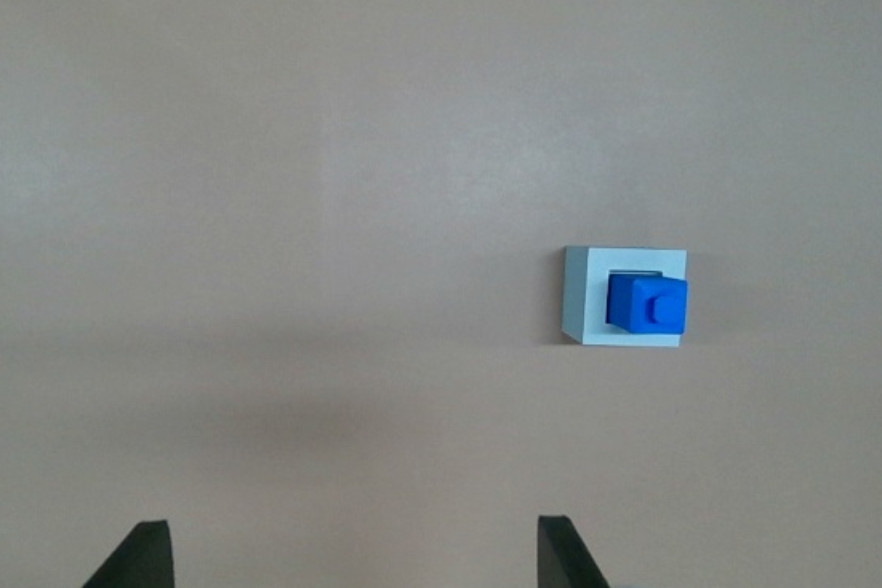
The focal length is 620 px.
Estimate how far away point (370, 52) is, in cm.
62.3
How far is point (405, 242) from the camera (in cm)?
64.6
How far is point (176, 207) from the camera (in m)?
0.643
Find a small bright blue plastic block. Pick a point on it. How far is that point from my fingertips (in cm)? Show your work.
Where the fingertips would meet: at (360, 514), depth ≈ 15.5 cm
Small bright blue plastic block: at (645, 302), depth ≈ 50.9 cm
Forward = object depth - fingertip depth = 50.9 - 15.5 = 35.4 cm
Right of the fingertips ≈ 21.3 cm
Down from the fingertips ≈ -5.4 cm
Straight-line distance = sqrt(forward^2 + right^2 + down^2) = sqrt(35.4^2 + 21.3^2 + (-5.4)^2) = 41.7 cm
